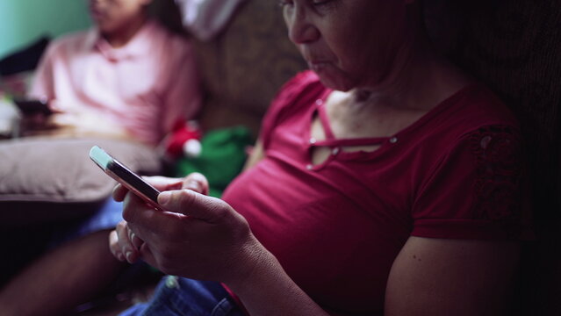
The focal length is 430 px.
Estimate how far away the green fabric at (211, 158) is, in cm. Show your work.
Edges: (253, 138), (209, 193)
Real size ≈ 22.5 cm
Size in the image = sqrt((253 - 209)^2 + (193 - 138)^2) = 70 px
Distance from the camera = focal length * real size / size in the image = 430 * 22.5 / 70 = 138.2 cm
